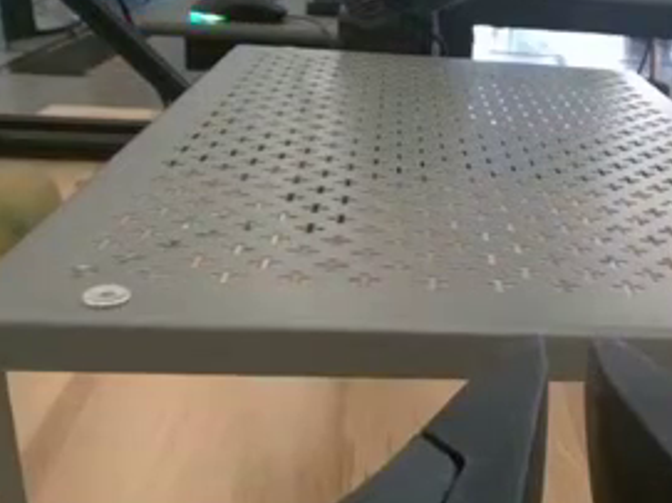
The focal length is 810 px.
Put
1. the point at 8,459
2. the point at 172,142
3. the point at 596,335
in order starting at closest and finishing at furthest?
the point at 596,335 < the point at 8,459 < the point at 172,142

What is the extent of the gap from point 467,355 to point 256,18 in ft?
3.289

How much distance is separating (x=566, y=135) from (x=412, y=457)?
0.867ft

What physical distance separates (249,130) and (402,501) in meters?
0.254

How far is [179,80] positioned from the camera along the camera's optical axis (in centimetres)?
74.0

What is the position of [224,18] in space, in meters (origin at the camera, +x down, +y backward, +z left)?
(-0.311, -1.111, 0.142)

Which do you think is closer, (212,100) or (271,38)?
(212,100)

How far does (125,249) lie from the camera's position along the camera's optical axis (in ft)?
0.680

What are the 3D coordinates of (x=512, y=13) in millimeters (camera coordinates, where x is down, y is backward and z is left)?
(-321, -1051, -237)

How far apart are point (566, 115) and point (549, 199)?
115 mm

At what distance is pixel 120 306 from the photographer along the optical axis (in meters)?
0.180

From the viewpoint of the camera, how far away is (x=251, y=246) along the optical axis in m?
0.209

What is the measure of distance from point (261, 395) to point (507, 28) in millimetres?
791

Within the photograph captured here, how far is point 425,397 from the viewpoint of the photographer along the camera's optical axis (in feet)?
1.369

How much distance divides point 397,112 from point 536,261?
0.150 m

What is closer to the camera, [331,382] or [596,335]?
[596,335]

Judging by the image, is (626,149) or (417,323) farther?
(626,149)

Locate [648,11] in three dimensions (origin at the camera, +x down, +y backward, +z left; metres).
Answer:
(-0.334, -1.043, -0.429)

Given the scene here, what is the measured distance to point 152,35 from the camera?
107.8cm

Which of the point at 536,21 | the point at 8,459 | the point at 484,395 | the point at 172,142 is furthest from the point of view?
the point at 536,21

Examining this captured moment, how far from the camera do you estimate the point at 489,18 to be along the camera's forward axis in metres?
1.055

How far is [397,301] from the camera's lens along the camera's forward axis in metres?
0.181

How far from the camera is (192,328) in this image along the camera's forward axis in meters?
0.172
